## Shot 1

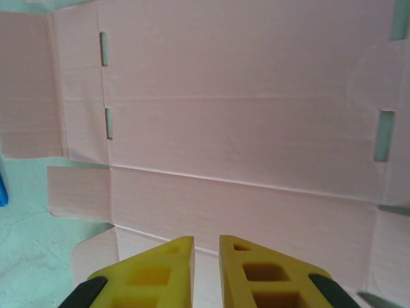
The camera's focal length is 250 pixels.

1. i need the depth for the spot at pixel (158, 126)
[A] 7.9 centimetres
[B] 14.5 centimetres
[B] 14.5 centimetres
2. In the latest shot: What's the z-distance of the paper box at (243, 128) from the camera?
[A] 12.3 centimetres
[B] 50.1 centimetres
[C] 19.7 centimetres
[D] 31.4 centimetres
[A] 12.3 centimetres
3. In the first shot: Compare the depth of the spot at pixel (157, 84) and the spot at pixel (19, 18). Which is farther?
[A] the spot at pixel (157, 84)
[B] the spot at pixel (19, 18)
[B] the spot at pixel (19, 18)
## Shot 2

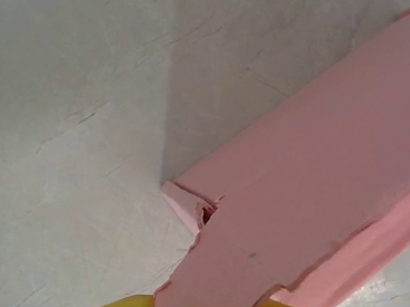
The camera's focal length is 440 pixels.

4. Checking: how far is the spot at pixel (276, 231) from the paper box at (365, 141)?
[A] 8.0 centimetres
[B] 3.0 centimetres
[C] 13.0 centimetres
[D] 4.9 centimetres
[B] 3.0 centimetres
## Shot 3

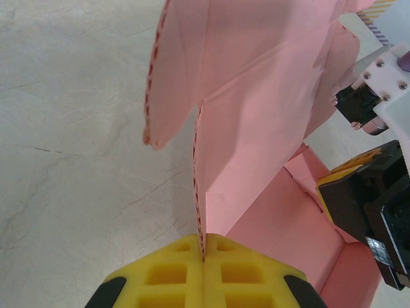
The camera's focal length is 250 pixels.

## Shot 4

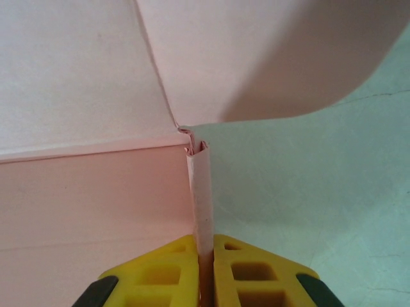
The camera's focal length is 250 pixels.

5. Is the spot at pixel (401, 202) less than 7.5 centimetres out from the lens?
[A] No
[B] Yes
[A] No
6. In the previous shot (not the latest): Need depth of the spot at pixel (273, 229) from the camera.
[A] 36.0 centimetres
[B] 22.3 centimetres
[B] 22.3 centimetres
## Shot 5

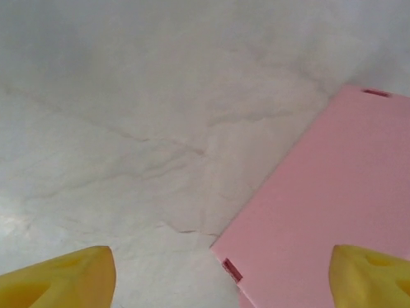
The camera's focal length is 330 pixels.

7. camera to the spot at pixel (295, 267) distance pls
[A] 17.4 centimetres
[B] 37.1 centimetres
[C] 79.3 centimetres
[A] 17.4 centimetres
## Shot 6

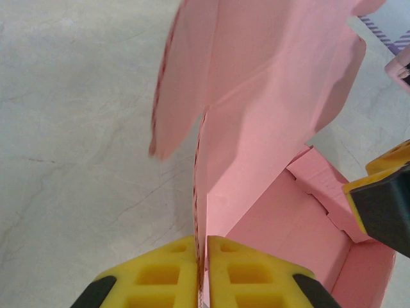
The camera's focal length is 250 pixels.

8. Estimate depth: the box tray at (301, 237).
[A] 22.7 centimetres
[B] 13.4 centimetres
[A] 22.7 centimetres
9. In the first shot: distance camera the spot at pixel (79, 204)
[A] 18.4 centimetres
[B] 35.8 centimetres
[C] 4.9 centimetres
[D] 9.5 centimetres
[A] 18.4 centimetres
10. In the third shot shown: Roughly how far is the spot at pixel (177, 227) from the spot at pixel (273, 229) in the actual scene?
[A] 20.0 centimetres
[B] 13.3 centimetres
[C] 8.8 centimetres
[C] 8.8 centimetres
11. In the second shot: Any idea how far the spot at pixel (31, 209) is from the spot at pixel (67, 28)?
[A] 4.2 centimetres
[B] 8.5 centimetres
[B] 8.5 centimetres
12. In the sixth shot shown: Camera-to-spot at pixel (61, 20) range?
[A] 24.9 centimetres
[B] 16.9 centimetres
[A] 24.9 centimetres
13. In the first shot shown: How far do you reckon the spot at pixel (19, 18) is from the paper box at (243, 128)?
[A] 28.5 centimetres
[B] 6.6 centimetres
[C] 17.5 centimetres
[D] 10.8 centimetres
[C] 17.5 centimetres
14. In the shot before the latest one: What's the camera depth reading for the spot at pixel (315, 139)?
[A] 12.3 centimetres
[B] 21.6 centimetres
[B] 21.6 centimetres
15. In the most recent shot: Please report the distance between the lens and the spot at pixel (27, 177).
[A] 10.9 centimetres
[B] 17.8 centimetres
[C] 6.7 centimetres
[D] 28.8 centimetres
[B] 17.8 centimetres
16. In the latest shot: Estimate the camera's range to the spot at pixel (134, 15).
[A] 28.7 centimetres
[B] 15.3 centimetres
[A] 28.7 centimetres
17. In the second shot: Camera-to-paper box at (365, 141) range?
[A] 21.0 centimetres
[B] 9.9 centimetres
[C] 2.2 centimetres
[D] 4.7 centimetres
[B] 9.9 centimetres
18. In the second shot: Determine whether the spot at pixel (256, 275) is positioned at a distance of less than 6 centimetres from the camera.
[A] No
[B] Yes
[A] No
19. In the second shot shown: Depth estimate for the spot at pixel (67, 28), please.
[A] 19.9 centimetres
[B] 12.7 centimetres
[A] 19.9 centimetres
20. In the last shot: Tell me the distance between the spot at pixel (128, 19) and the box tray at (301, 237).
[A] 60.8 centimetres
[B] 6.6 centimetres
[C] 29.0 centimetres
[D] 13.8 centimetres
[C] 29.0 centimetres
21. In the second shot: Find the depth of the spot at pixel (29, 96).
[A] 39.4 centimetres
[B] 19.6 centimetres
[B] 19.6 centimetres
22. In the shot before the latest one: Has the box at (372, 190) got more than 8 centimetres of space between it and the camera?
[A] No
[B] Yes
[B] Yes
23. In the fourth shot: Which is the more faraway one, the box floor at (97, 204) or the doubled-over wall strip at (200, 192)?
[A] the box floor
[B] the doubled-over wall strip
[A] the box floor
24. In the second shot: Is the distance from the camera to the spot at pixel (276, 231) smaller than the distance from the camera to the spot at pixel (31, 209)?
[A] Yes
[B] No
[A] Yes
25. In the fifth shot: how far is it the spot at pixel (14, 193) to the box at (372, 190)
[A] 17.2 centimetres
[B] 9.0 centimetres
[A] 17.2 centimetres
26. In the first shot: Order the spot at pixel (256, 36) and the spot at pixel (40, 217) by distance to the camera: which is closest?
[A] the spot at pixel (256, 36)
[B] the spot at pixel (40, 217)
[A] the spot at pixel (256, 36)
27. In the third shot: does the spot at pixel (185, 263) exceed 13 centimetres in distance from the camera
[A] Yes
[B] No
[B] No
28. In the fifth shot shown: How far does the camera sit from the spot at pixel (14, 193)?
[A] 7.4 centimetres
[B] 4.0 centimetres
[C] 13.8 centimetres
[C] 13.8 centimetres
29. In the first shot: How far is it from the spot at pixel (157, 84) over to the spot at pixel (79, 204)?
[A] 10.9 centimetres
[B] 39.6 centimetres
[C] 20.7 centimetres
[A] 10.9 centimetres
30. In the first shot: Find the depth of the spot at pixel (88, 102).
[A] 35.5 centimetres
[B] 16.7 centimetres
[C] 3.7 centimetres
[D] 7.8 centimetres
[B] 16.7 centimetres
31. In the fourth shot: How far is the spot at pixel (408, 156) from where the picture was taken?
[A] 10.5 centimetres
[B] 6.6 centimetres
[A] 10.5 centimetres
